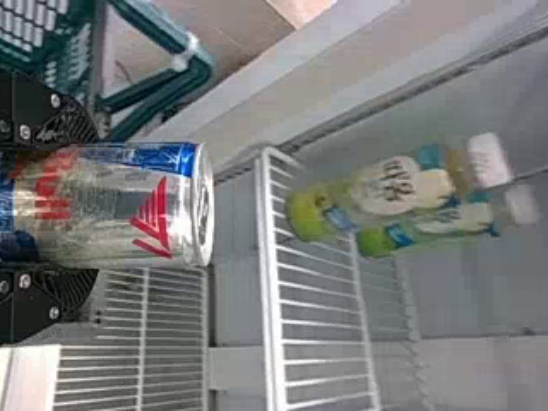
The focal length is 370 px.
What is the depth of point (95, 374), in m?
0.68
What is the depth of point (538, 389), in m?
0.43
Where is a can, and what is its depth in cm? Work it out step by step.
Pixel: (100, 206)
Edge pixels: (60, 150), (62, 265)
Apparent size = √((62 − 60)² + (265 − 150)²) = 115 px
Actual size ≈ 4.6 cm
Depth = focal length × actual size / apparent size = 370 × 4.6 / 115 = 14.8 cm
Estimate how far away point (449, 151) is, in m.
0.28
